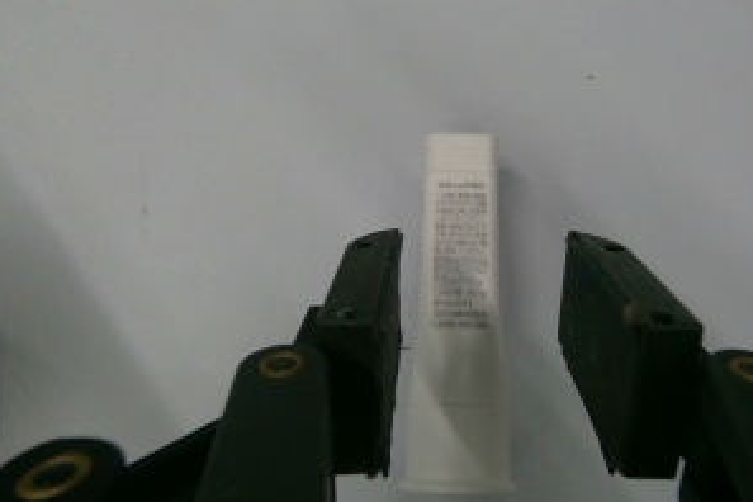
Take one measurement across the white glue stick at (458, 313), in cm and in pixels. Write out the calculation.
Physical size ≈ 8.7 cm
Edges: (458, 135), (458, 493)
Size in the image = 493 − 135 = 358 px
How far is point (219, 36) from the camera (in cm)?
18.4
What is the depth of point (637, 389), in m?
0.070
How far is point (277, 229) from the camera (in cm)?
16.2
